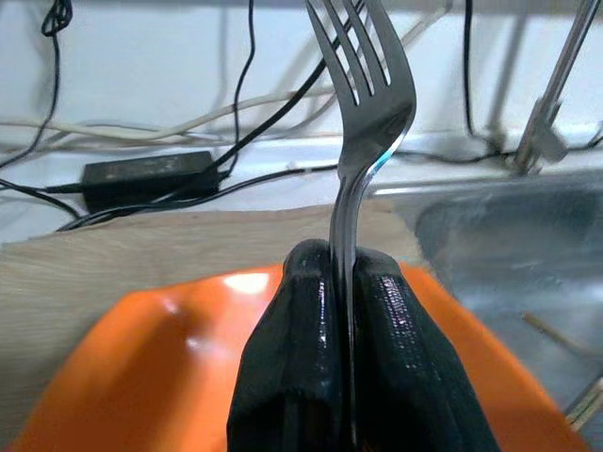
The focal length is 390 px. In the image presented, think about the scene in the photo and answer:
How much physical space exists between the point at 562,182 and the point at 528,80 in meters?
0.144

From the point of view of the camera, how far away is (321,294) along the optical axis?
0.072 meters

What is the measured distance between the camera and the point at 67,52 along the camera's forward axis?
1.183 ft

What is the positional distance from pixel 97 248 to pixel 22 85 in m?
0.196

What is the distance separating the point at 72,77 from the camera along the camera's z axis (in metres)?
0.373

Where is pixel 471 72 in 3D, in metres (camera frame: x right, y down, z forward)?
(0.212, -0.196, 0.483)

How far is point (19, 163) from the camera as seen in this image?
0.390 m

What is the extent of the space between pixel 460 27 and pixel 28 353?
1.690 ft

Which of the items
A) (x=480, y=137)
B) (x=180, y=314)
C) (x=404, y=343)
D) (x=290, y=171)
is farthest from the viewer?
(x=480, y=137)

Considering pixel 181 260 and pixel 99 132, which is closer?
pixel 181 260

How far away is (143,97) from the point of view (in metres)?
0.398

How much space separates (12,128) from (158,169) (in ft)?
0.485

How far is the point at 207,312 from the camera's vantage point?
216mm

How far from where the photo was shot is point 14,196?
1.235 ft

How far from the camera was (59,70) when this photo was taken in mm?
367

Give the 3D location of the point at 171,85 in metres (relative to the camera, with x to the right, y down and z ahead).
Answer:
(-0.140, -0.148, 0.397)

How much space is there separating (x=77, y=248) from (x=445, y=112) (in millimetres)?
453

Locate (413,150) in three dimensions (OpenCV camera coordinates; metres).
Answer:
(0.144, -0.102, 0.508)

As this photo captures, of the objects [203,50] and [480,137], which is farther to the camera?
[480,137]

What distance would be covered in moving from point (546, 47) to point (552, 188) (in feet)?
0.599

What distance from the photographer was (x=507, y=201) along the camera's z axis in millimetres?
467

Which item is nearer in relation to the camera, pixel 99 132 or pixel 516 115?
pixel 99 132

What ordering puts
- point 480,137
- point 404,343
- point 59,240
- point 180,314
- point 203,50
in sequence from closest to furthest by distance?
point 404,343
point 180,314
point 59,240
point 203,50
point 480,137
